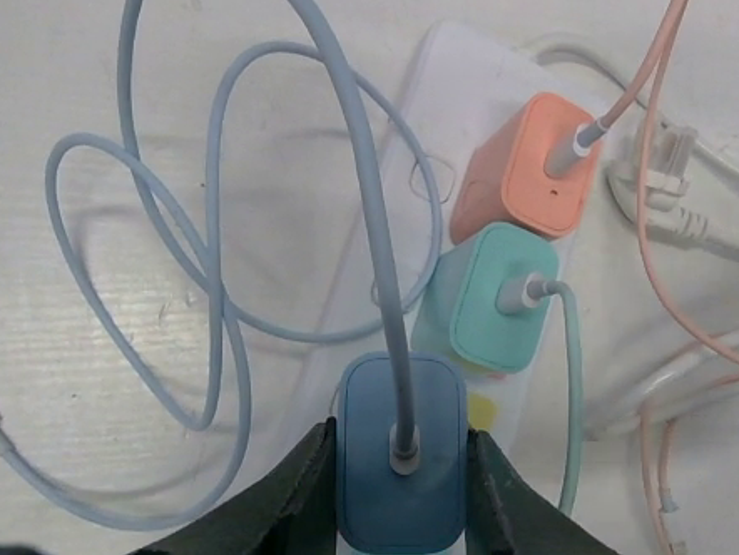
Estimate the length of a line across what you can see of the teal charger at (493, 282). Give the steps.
True size ≈ 4.3 cm
Edges: (466, 364), (512, 226)
Apparent size = √((512 - 466)² + (364 - 226)²) = 145 px
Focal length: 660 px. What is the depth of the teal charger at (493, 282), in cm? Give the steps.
Distance from the camera = focal length · true size / apparent size = 660 · 4.3 / 145 = 19.6 cm
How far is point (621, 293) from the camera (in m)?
0.288
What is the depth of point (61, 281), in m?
0.219
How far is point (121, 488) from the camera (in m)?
0.222
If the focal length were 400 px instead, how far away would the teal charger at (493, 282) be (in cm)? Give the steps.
Distance from the camera = focal length · true size / apparent size = 400 · 4.3 / 145 = 11.9 cm
